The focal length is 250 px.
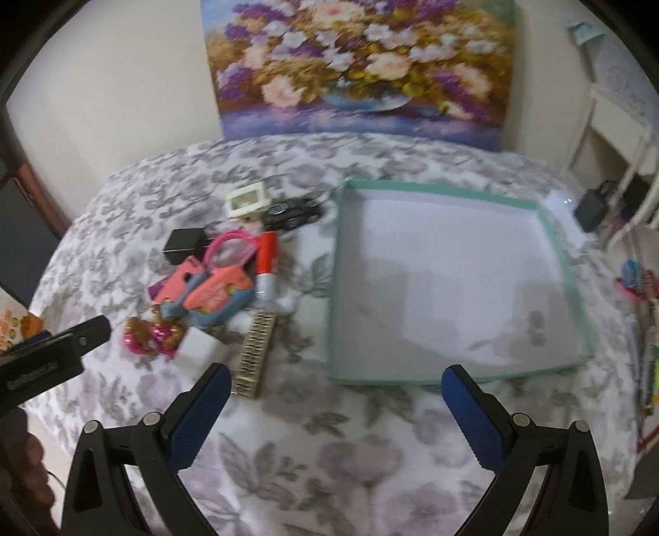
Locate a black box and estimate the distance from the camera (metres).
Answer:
[183,243], 0.267 metres

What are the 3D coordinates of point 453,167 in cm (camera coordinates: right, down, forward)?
(19.8, -20.4, 35.2)

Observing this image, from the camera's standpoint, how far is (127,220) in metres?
0.359

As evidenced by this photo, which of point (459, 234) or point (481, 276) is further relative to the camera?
point (459, 234)

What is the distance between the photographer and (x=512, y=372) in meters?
0.191

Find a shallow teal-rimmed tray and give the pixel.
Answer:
(569, 285)

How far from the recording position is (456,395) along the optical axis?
89 millimetres

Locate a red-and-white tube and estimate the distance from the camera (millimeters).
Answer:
(267, 264), 247 millimeters

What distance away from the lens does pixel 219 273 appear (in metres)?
0.232

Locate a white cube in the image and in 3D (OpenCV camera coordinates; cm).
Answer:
[198,351], at (-12.0, 5.4, 19.9)

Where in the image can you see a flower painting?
(358, 66)

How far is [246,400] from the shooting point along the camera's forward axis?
0.656 feet

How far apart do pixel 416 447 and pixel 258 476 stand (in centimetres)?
13.3

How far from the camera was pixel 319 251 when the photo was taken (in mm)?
277

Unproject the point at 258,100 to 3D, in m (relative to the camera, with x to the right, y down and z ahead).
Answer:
(-0.150, -0.380, 0.388)

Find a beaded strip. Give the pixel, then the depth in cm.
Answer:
(253, 357), 20.5 cm

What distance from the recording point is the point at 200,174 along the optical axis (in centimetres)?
39.7

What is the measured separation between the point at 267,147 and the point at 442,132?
0.341 m

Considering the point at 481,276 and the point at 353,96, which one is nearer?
the point at 481,276

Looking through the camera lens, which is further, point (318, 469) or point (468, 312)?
point (468, 312)

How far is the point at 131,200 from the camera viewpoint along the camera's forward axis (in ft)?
1.306

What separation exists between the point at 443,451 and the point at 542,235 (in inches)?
12.29

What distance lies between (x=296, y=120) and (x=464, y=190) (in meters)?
0.350
